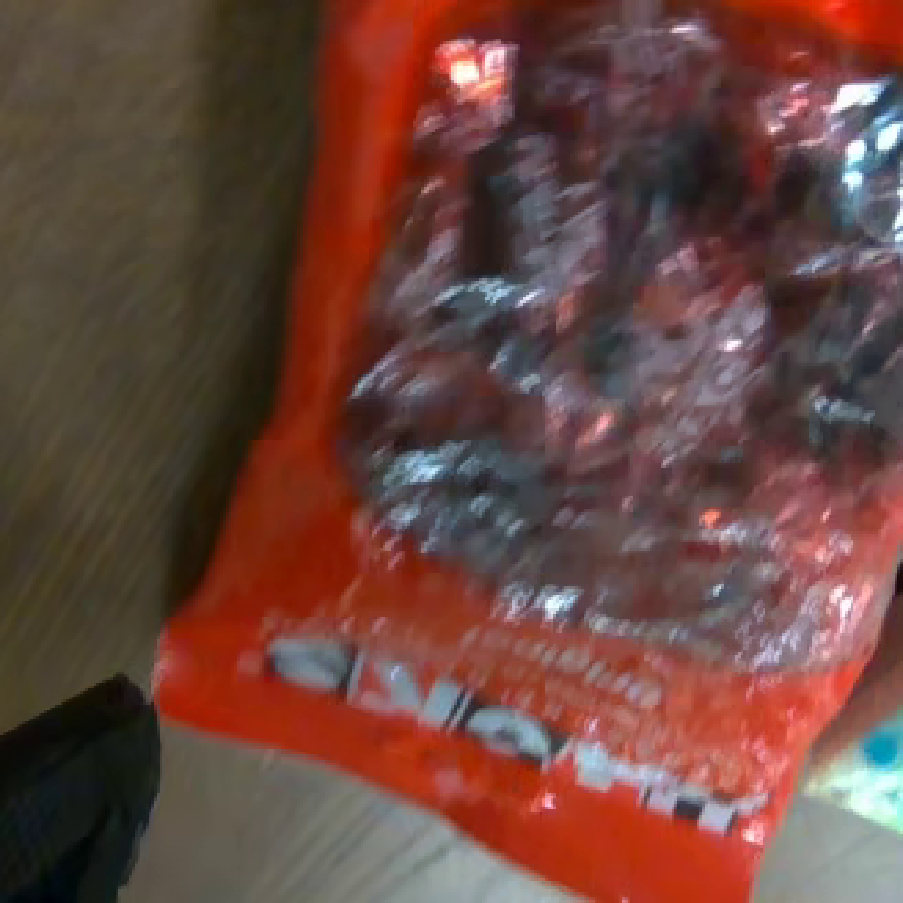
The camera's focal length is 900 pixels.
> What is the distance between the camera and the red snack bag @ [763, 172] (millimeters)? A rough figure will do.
103
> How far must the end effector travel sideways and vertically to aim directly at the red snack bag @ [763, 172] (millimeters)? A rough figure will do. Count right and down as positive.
(21, -53)
